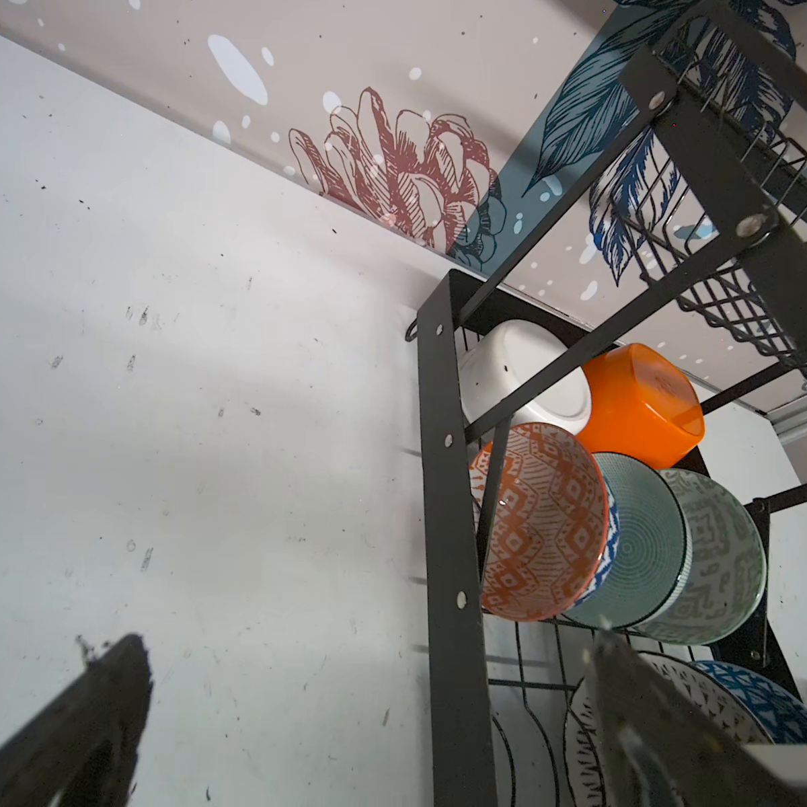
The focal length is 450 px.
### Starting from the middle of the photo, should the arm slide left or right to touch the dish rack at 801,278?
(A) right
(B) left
A

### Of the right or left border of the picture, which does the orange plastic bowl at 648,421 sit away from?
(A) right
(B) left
B

